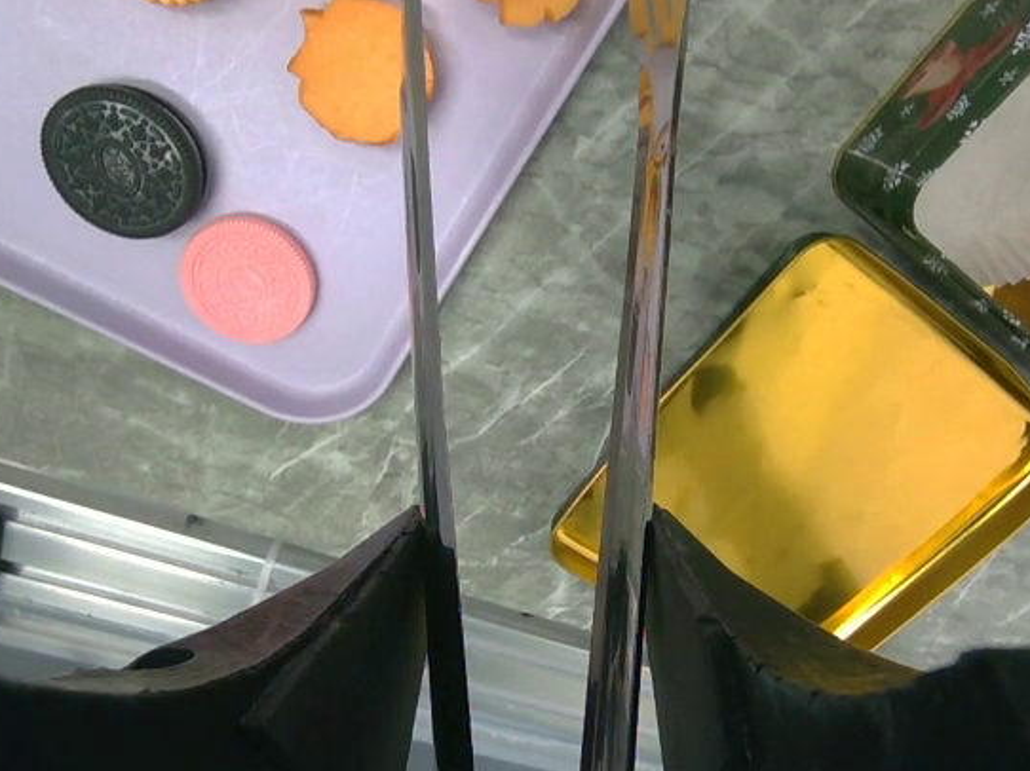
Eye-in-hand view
Quick check: width of the pink cookie @ x=247, y=274?
0.044 m.

Find the distance between the lilac rectangular plastic tray and the camera.
0.222 m.

How far does the pink cookie @ x=247, y=274 lie from the point of view of this shot?
0.256 m.

